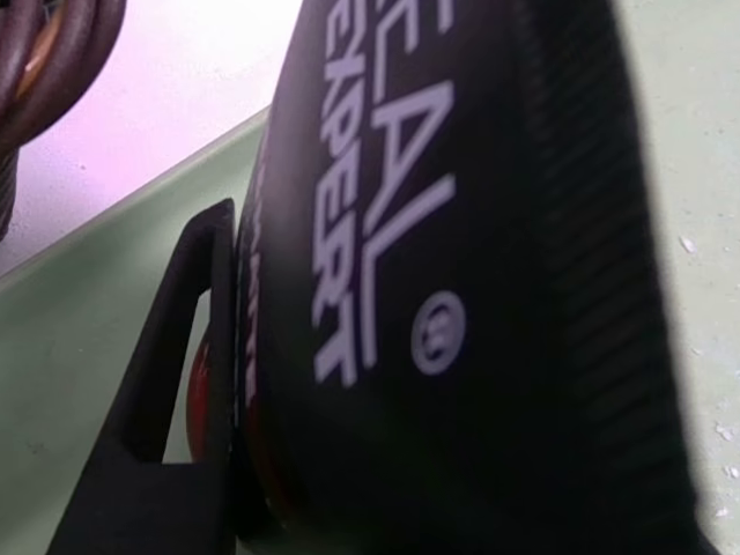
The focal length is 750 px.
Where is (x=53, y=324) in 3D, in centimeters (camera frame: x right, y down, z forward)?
(-6.8, 1.0, 15.3)

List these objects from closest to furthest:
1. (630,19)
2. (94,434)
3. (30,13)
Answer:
1. (30,13)
2. (94,434)
3. (630,19)

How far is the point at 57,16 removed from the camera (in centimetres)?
7.3

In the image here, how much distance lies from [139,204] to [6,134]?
0.09 metres

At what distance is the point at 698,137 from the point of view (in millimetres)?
196

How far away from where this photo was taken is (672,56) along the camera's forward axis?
206mm

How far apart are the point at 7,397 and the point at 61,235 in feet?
0.13

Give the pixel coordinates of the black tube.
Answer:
[433,245]

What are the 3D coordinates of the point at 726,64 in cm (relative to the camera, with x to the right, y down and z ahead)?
(9.2, -5.6, 20.7)

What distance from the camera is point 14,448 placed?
5.63 inches

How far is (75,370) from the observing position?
5.94 inches

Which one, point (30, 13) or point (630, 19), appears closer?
point (30, 13)

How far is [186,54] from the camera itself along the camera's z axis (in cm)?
18.8

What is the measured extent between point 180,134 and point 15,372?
6.9 cm

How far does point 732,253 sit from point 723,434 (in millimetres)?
43

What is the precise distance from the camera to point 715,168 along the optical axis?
19.3 cm

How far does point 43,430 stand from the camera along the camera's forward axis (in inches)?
5.72
